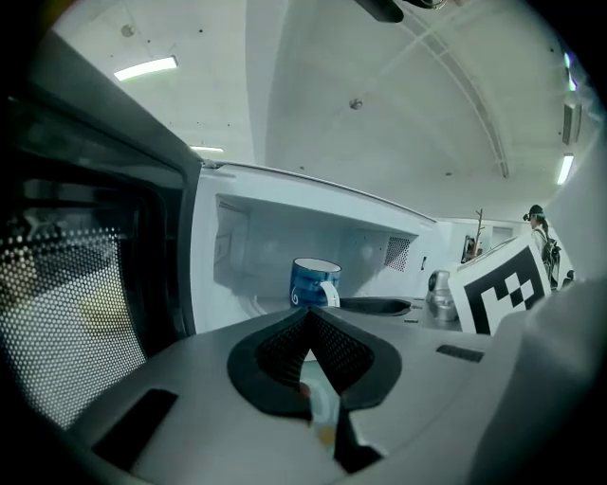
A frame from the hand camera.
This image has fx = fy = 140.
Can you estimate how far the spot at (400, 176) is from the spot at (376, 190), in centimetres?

160 cm

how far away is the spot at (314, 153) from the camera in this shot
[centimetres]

422 cm

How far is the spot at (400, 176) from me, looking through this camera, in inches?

166 in

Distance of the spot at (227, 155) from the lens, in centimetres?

419 cm

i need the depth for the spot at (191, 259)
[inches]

4 in

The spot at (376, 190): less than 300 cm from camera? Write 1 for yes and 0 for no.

0

